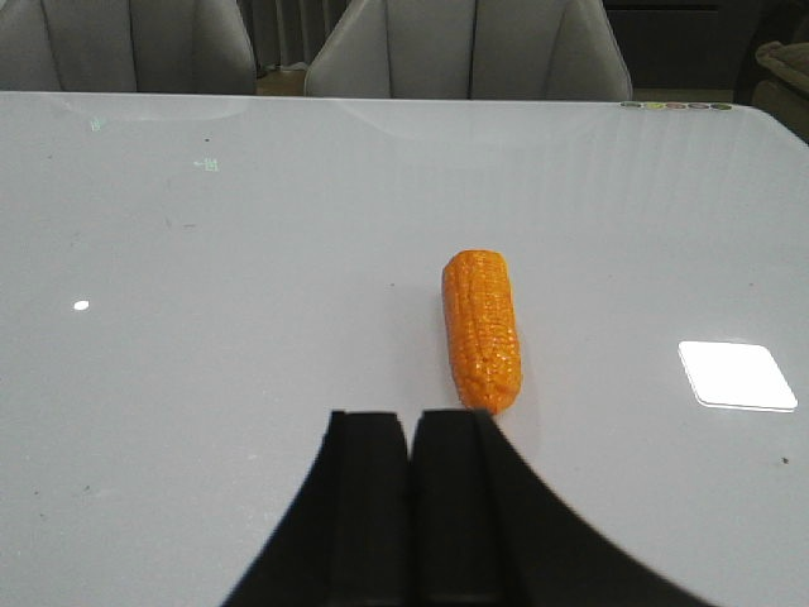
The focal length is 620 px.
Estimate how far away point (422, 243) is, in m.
0.507
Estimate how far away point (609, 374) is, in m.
0.371
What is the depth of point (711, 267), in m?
0.472
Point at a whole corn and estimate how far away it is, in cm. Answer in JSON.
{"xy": [478, 309], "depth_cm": 35.8}
